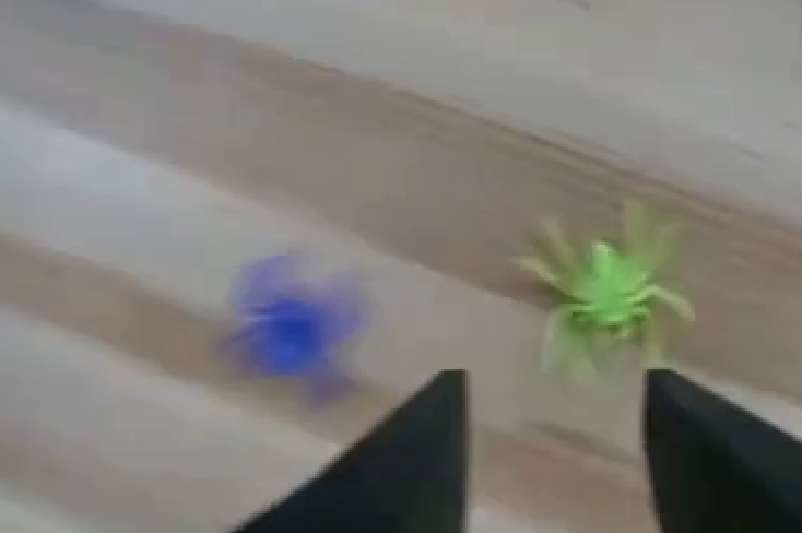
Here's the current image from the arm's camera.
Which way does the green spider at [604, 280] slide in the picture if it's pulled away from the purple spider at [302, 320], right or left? Right
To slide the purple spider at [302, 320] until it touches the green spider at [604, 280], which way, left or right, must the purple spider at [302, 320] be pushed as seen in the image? Right
